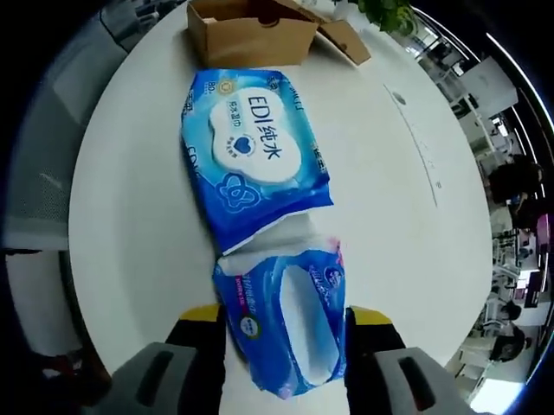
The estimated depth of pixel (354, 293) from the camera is 7 inches.
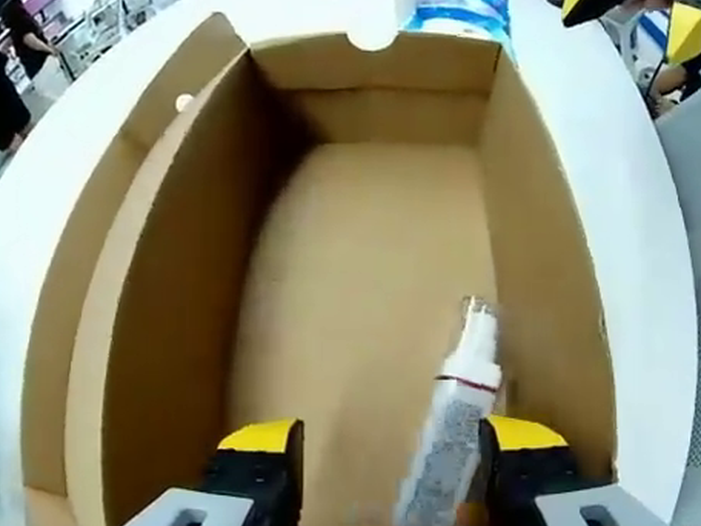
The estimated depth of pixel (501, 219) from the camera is 6 inches.
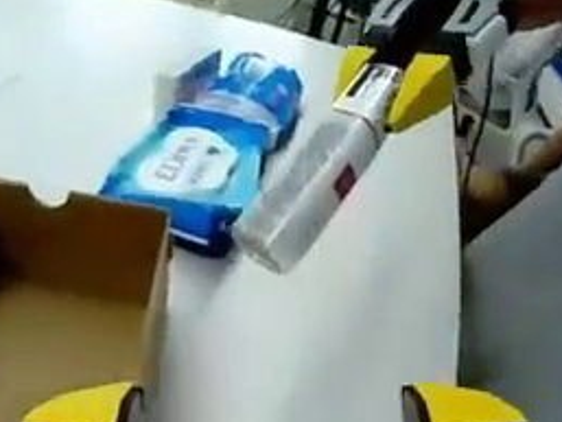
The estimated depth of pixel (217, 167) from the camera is 15 inches.
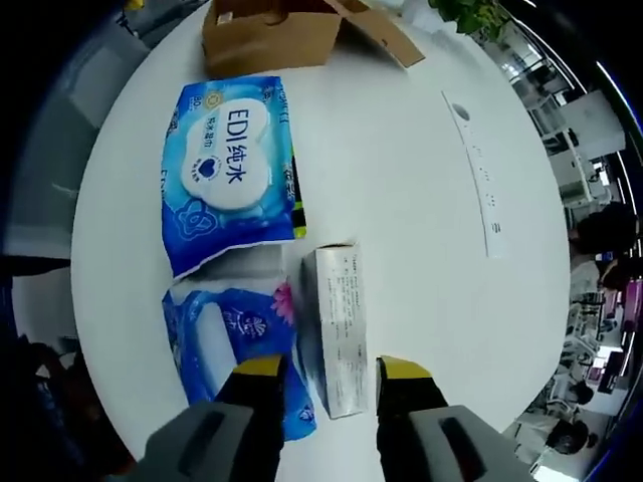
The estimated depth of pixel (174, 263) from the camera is 5 inches.
